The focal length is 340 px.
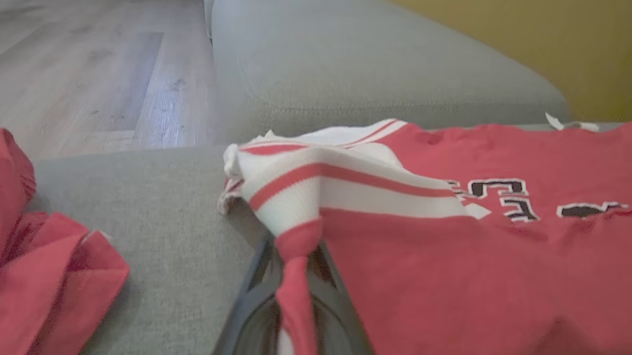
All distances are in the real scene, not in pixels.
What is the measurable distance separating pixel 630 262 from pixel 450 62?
18.46 inches

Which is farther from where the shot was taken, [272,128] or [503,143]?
[272,128]

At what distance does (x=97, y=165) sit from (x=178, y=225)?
11.4 centimetres

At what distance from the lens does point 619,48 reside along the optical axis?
22.36 inches

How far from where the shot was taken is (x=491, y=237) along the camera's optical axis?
0.15m

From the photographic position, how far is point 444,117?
50.8 centimetres

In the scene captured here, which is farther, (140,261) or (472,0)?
(472,0)

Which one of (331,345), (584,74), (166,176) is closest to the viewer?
(331,345)

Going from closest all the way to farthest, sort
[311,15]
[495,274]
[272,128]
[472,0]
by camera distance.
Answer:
[495,274] < [272,128] < [311,15] < [472,0]

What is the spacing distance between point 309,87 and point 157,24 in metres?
2.01

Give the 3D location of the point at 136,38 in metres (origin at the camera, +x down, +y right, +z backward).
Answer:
(-0.746, -0.959, -1.813)

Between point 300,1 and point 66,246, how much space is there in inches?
35.30

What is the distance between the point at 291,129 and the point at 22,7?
2974 mm

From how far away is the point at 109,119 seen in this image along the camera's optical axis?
3.485ft

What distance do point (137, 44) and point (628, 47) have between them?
74.19 inches

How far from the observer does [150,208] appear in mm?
199

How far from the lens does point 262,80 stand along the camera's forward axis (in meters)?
0.50

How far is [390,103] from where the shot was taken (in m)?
0.49

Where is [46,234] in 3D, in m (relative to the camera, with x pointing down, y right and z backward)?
(0.025, -0.119, -0.138)

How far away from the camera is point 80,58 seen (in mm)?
1509

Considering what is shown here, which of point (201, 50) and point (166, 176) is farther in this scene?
point (201, 50)

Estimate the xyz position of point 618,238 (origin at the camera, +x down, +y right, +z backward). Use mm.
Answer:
(33, 165, -190)

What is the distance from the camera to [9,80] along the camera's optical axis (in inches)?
49.11
